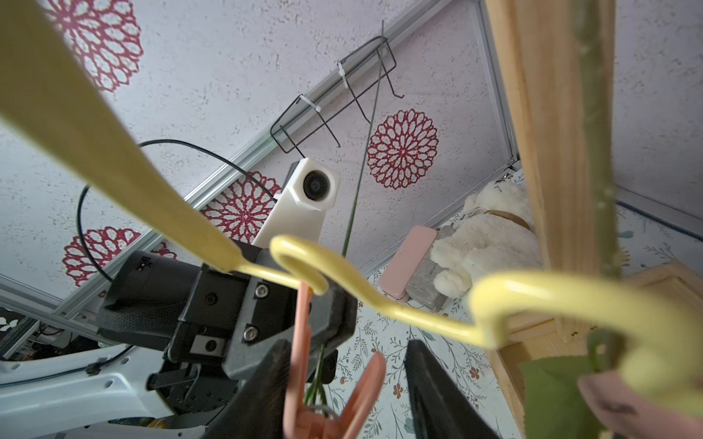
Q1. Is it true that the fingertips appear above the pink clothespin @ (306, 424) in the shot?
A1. Yes

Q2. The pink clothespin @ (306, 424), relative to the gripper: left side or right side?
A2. Left

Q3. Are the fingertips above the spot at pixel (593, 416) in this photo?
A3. Yes

